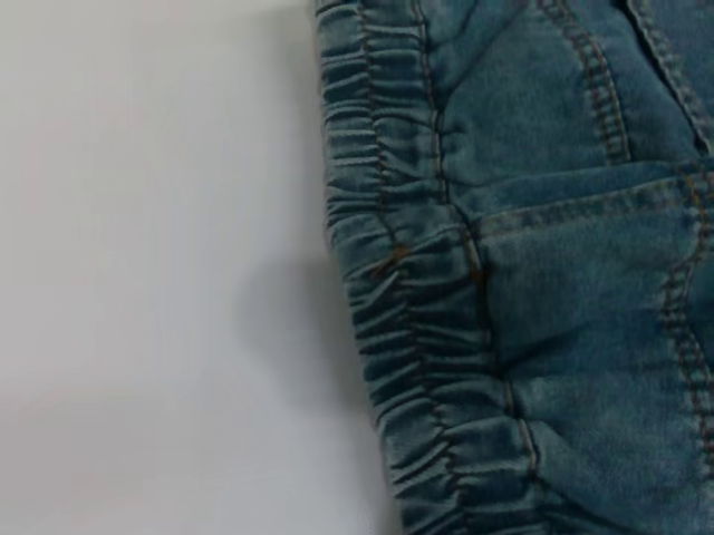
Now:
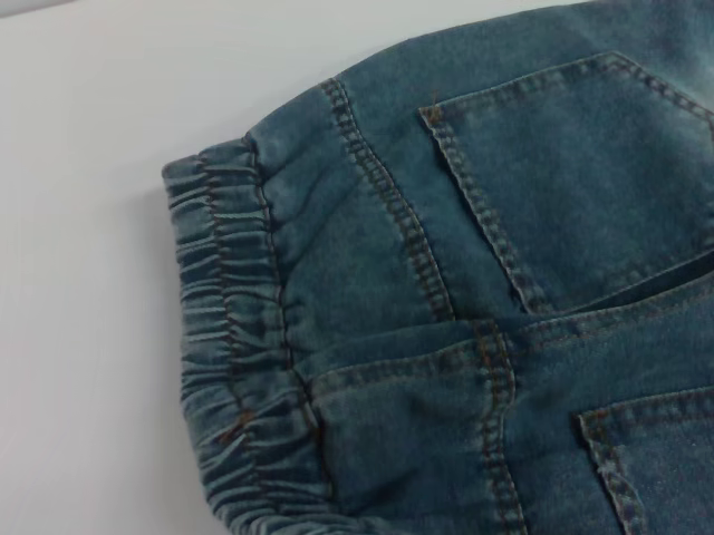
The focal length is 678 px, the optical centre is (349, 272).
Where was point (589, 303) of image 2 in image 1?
out of view
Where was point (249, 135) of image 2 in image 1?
out of view
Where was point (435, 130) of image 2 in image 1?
out of view
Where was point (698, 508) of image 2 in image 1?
out of view
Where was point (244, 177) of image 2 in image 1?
out of view
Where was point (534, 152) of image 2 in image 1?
out of view
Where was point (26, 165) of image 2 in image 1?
out of view
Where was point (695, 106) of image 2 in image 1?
out of view
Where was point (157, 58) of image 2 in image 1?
out of view
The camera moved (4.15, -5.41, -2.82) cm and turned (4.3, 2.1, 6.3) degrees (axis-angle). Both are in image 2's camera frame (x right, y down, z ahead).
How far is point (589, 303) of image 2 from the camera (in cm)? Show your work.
In image 1: out of view, so can't triangulate
Estimated depth ≈ 28.4 cm
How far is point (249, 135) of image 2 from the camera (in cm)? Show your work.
In image 1: out of view, so can't triangulate
Estimated depth ≈ 31.8 cm
